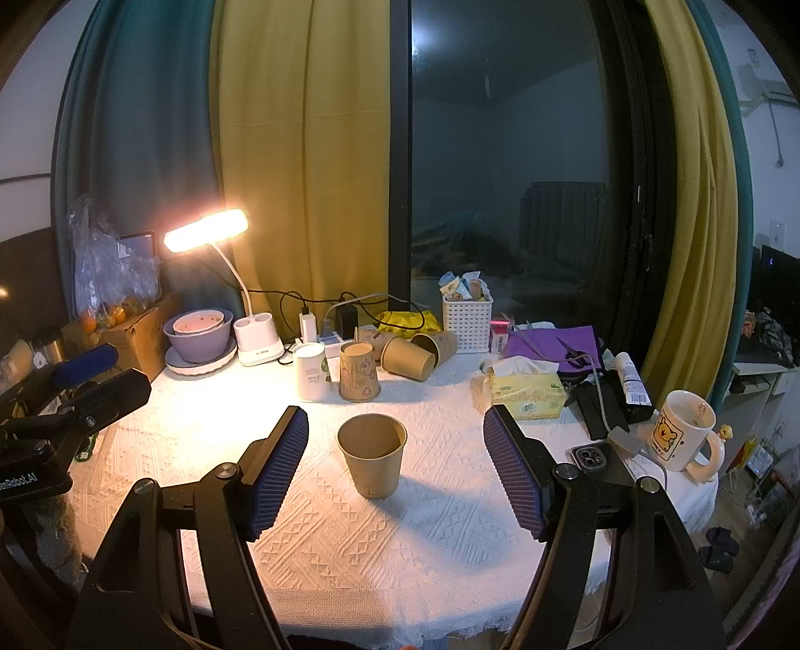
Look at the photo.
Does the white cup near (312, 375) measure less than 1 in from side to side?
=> no
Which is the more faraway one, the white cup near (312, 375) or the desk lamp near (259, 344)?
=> the desk lamp
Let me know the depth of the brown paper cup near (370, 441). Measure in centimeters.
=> 33.9 cm
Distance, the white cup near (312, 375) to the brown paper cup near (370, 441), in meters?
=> 0.183 m
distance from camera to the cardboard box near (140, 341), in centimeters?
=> 45.0 cm
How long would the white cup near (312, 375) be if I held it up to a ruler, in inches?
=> 3.9 in
